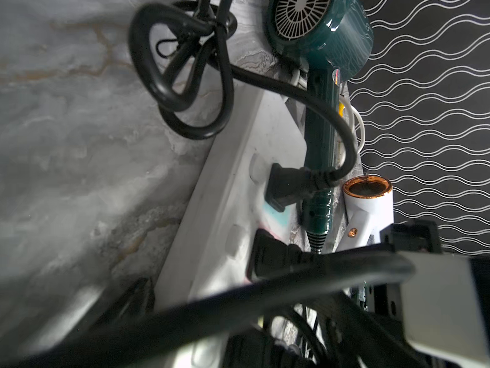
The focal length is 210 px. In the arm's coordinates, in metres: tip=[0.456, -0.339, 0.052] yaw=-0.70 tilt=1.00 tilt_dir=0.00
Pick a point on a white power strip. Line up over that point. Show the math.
White power strip: pixel (259, 140)
Spot straight below the gripper: (222, 285)
Offset right in the image ~ 0.029 m
Offset up in the image ~ 0.071 m
Image right, in the arm's axes = (cos(yaw), sin(yaw)) = (cos(-0.70), sin(-0.70)) = (0.765, -0.644)
Image up, in the arm's axes = (-sin(yaw), cos(yaw)) = (0.644, 0.765)
Move = offset right * image right + offset up * image up = 0.029 * (0.765, -0.644) + 0.071 * (0.644, 0.765) = (0.068, 0.036) m
Goal = tip + move = (0.456, -0.339) + (0.068, 0.036) = (0.524, -0.303) m
Length of the move = sqrt(0.068**2 + 0.036**2) = 0.077 m
Already lined up (within 0.02 m)? 0.077 >= 0.02, so no
